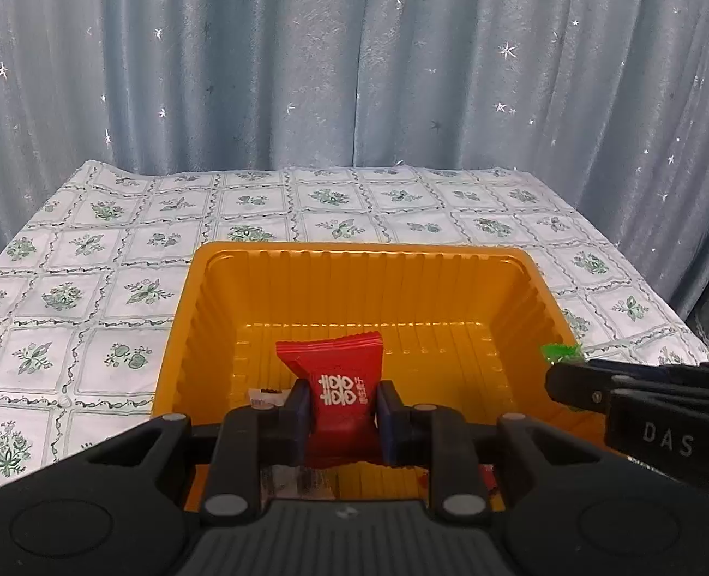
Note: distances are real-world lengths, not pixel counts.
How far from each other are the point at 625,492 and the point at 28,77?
0.755 meters

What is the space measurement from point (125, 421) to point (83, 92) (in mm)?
511

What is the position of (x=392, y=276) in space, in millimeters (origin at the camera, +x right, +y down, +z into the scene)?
(30, -9, 322)

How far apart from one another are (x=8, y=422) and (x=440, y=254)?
376 mm

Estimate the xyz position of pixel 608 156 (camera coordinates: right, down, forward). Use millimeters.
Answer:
(572, -296, 752)

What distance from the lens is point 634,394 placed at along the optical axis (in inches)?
4.56

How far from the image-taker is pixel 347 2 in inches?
18.02

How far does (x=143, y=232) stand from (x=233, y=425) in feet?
1.354

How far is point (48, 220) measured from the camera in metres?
0.417

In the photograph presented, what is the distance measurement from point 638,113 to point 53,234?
3.466 feet

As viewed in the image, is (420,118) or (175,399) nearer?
(175,399)

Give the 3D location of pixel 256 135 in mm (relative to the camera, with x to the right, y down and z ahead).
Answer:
(-158, -246, 612)

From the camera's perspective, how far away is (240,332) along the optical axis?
321mm

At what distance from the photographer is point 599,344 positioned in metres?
0.348

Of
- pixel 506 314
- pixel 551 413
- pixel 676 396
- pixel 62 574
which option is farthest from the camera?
pixel 506 314

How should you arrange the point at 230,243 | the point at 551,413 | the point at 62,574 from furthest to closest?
the point at 230,243
the point at 551,413
the point at 62,574

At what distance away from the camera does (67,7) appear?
0.369 meters

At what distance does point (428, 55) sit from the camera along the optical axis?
583 mm

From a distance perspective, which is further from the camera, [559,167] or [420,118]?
[559,167]

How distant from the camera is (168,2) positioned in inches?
16.78

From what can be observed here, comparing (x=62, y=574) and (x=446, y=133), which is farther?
(x=446, y=133)

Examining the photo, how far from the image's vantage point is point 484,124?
640mm

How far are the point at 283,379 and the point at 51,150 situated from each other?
57.6 cm
